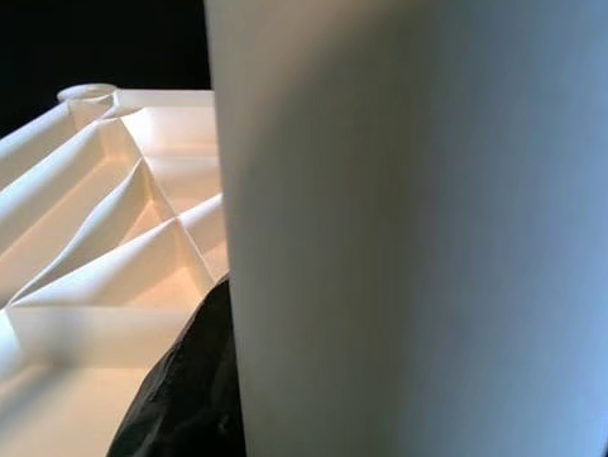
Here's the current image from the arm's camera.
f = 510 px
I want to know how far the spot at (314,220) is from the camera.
5.3 cm

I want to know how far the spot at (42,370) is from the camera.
23.3 cm

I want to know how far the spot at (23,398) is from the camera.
22.3 cm

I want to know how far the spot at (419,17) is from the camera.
4.3 cm

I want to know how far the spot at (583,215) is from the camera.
4.8 cm

